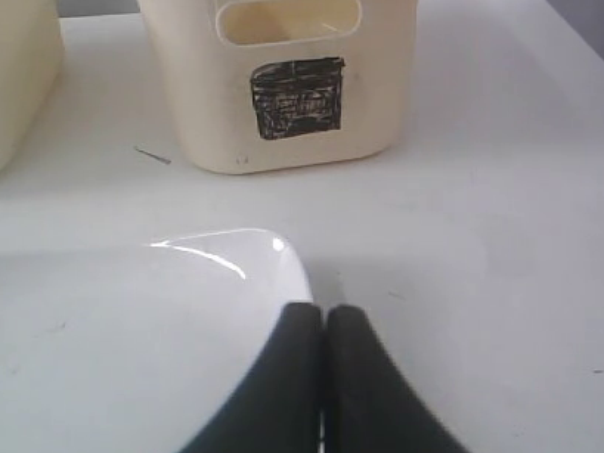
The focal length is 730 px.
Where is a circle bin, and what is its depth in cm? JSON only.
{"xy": [281, 25], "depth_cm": 61.4}
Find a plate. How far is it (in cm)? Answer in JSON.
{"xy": [27, 387], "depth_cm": 33.0}
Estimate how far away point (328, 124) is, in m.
0.437
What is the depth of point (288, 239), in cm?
40.7
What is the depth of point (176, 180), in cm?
46.3
